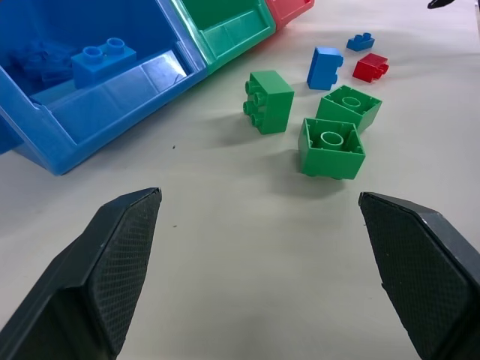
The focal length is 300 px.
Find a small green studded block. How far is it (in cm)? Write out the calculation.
Location: (267, 105)
Edge pixels: (264, 134), (271, 70)
Apparent size = sqrt((271 - 264)**2 + (134 - 70)**2) = 64 px
True size ~ 4.4 cm
Depth = focal length * true size / apparent size = 300 * 4.4 / 64 = 20.6 cm
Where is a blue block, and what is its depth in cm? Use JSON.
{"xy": [364, 41], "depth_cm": 32.4}
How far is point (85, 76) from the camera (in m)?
0.149
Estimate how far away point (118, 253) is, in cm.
6.8
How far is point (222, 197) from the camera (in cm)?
15.9
